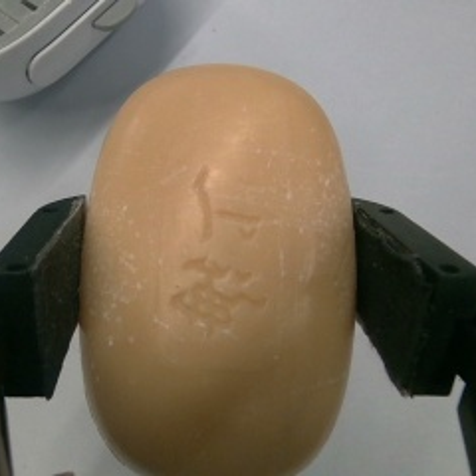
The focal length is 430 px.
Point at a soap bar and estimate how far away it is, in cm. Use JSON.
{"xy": [219, 254], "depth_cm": 7.5}
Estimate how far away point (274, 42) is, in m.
0.204
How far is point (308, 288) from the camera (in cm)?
7.8
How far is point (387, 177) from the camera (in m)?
0.186
